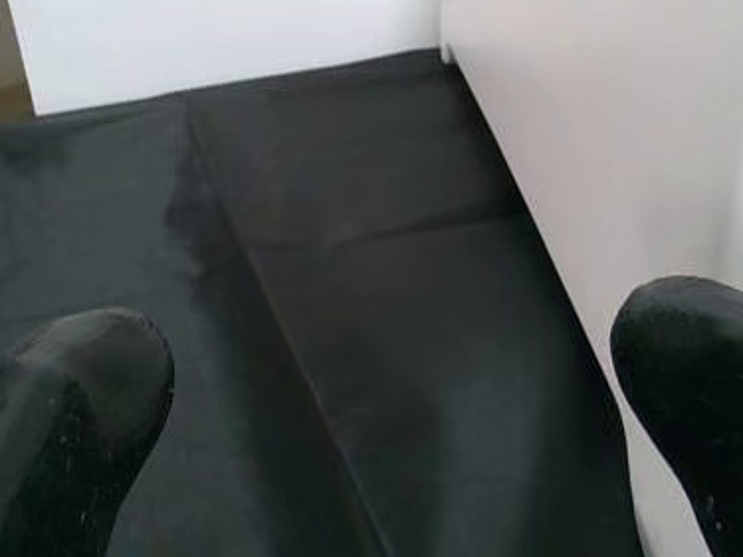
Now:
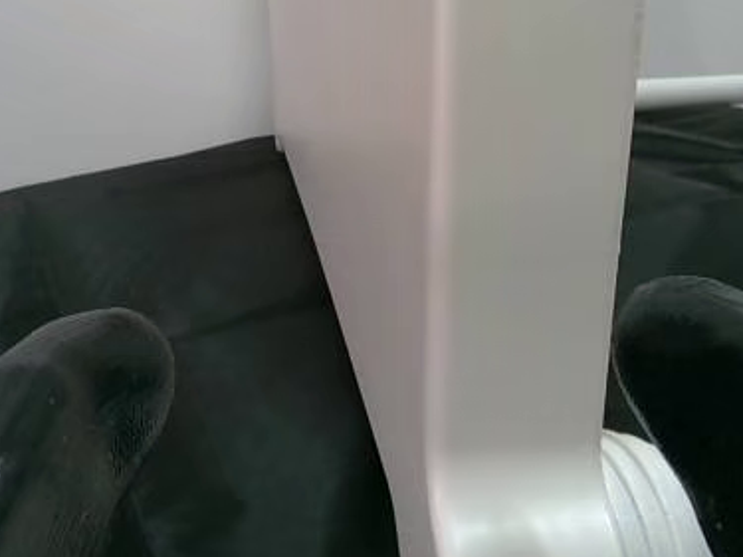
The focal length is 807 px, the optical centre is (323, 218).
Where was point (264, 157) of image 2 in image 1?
[430, 68]
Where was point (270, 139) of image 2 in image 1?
[435, 51]
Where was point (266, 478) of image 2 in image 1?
[459, 386]
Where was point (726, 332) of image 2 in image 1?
on the gripper
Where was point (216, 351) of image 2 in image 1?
[394, 254]
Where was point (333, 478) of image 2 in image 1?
[536, 392]
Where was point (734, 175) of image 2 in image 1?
out of view
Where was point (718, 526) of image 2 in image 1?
on the gripper
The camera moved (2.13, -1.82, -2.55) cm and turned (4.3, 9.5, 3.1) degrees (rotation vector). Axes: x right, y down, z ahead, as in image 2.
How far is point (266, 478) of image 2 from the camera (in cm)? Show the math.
Same point in image 1: (459, 386)
Lens distortion: small
Without the rotation = (459, 386) rotated by (-4.3, -9.5, -3.1) degrees = (336, 443)
Shift in x = 336 - 266 = 70 px
Pixels from centre = 336 - 323 = 13 px
Depth = (focal length × move right - pixels from centre × move ahead) / shift = (807 × 2.13 - 13 × (-2.55)) / 70 = (1718.91 - (-33.15)) / 70 = 1752.06 / 70 = 25.0 cm
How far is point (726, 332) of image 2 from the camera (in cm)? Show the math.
Same point in image 1: it moves with the camera, so can't triangulate
Depth by eye ≈ 8.1 cm
